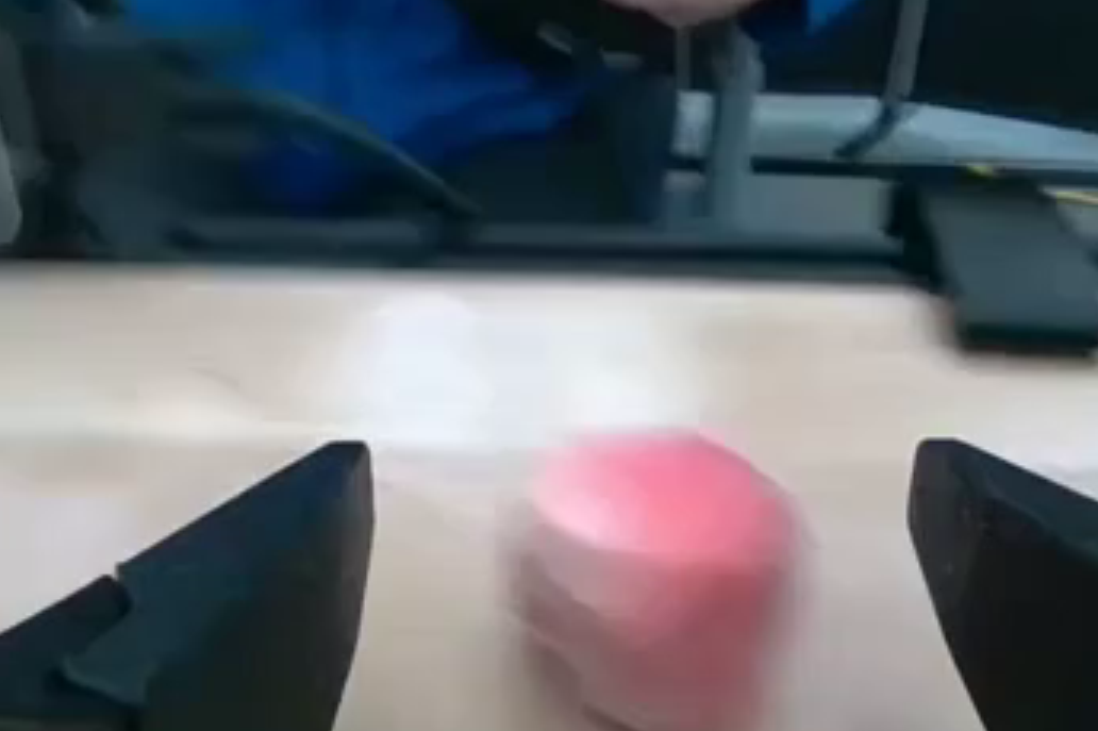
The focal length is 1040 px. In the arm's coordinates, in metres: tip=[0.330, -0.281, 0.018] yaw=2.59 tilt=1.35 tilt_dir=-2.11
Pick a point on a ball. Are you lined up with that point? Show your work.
Ball: at (649, 579)
Spot straight below the gripper: (649, 496)
Offset right in the image: about -0.001 m
Offset up in the image: about -0.014 m
Image right, in the arm's axes = (cos(yaw), sin(yaw)) = (cos(2.59), sin(2.59)) = (-0.852, 0.524)
Image up, in the arm's axes = (-sin(yaw), cos(yaw)) = (-0.524, -0.852)
Move = offset right * image right + offset up * image up = -0.001 * (-0.852, 0.524) + (-0.014) * (-0.524, -0.852) = (0.008, 0.011) m
New position = tip + move = (0.330, -0.281) + (0.008, 0.011) = (0.338, -0.270) m
Length of the move = sqrt(0.008^2 + 0.011^2) = 0.014 m
Lined up (within 0.02 m)? 0.014 < 0.02, so yes
